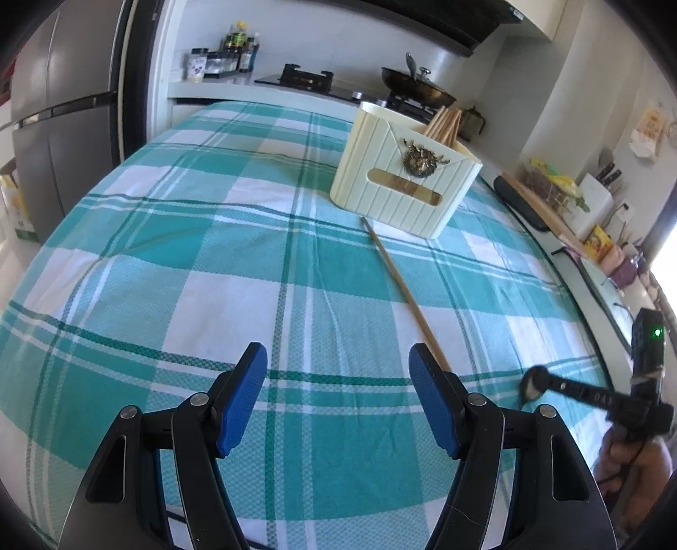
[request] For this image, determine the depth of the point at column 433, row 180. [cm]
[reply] That's 27.1 centimetres.
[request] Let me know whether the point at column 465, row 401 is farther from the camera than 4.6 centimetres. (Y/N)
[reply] Y
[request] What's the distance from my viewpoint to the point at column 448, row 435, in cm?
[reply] It's 6.2 centimetres away.
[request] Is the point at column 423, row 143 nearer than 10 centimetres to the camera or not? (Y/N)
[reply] N
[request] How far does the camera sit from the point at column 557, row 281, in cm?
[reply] It's about 41.7 centimetres away.
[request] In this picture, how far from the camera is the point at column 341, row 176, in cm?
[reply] 29.6 centimetres.
